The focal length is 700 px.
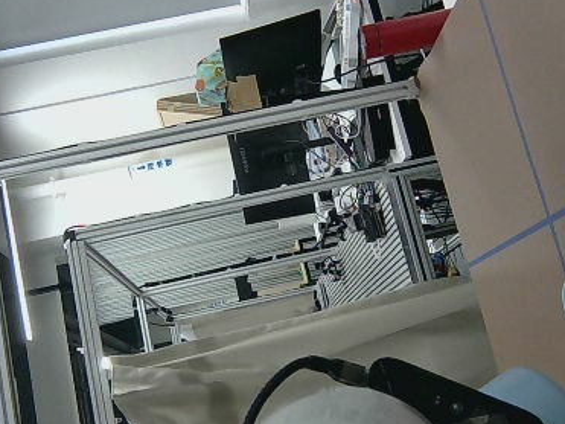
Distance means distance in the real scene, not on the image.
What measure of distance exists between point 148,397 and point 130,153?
75.1 centimetres

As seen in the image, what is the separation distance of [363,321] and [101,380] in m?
0.724

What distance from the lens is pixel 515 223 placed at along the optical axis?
44.33 inches

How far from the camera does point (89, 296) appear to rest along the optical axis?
1951 millimetres

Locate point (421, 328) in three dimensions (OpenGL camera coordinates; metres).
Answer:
(0.379, -0.319, -1.923)

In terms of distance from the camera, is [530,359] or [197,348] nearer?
[530,359]

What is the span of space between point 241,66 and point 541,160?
53.75 inches

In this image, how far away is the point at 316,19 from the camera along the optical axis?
2.174 m

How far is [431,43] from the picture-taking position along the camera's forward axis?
4.450 ft

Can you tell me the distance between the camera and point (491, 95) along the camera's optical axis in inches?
44.01

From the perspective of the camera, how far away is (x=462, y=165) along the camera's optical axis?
51.43 inches

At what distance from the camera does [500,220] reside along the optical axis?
118.1cm

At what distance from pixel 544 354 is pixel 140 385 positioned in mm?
1125

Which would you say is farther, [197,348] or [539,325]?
[197,348]

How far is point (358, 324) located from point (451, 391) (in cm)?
147.0

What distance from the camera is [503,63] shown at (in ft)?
3.451

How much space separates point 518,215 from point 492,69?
230mm

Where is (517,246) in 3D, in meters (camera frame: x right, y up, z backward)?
(0.378, -0.055, -1.137)

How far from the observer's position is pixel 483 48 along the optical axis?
3.633 ft

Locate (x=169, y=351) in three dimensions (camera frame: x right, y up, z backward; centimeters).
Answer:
(-31.2, -38.6, -193.3)
